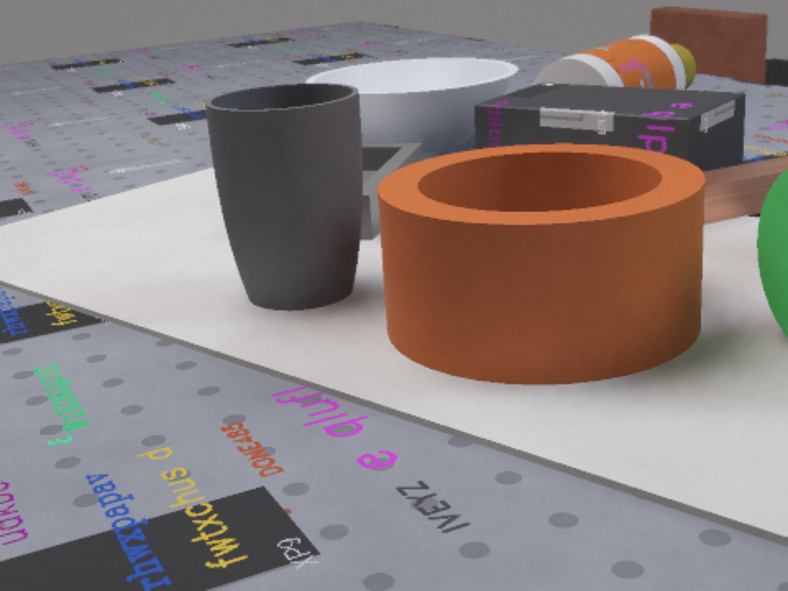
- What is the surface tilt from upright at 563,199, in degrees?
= 0
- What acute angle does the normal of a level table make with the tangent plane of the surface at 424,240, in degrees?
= 0
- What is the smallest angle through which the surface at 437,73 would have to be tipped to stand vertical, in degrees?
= 32
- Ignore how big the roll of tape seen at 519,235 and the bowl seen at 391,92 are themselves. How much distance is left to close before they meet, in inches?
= 8
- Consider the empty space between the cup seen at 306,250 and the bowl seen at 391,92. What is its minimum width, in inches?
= 7
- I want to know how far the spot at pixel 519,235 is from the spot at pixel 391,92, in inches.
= 12
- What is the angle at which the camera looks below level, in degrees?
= 20
